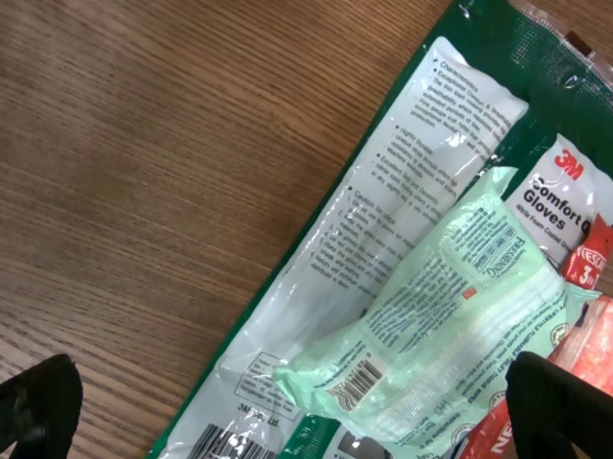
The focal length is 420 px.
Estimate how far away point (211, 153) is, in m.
0.183
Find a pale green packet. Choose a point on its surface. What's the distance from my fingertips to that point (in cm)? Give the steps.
Where the fingertips would meet: at (292, 377), depth: about 9.5 cm
Pale green packet: at (401, 375), depth: about 16.3 cm
Ahead = object depth - fingertip depth = 16.3 - 9.5 = 6.8 cm
Right of the fingertips: about 4.2 cm
Down from the fingertips: about 2.3 cm
Straight-line distance = sqrt(ahead^2 + right^2 + down^2) = sqrt(6.8^2 + 4.2^2 + 2.3^2) = 8.3 cm
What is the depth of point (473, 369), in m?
0.164
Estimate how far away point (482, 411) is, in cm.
16.4
